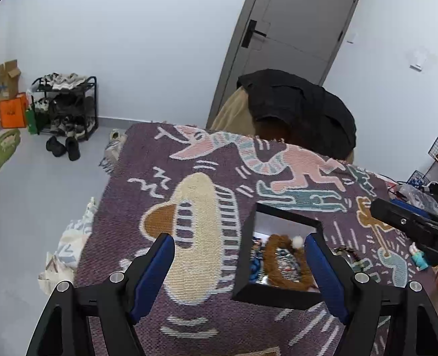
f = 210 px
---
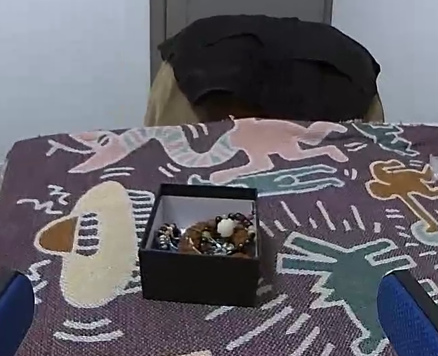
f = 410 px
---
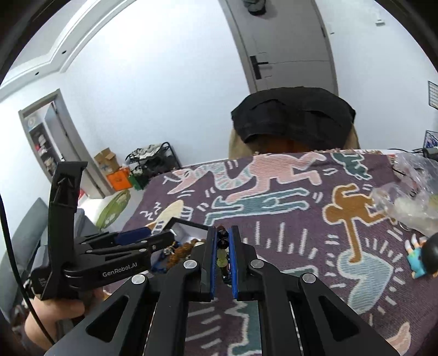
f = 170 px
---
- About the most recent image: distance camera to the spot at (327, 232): 25 centimetres.
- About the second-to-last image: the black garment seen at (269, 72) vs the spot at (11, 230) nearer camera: The spot at (11, 230).
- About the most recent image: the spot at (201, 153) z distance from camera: 192 centimetres.
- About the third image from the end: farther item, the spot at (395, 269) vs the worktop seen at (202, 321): The spot at (395, 269).
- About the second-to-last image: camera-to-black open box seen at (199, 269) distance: 34 centimetres.
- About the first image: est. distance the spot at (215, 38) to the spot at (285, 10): 59 centimetres.
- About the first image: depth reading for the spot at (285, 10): 112 centimetres.
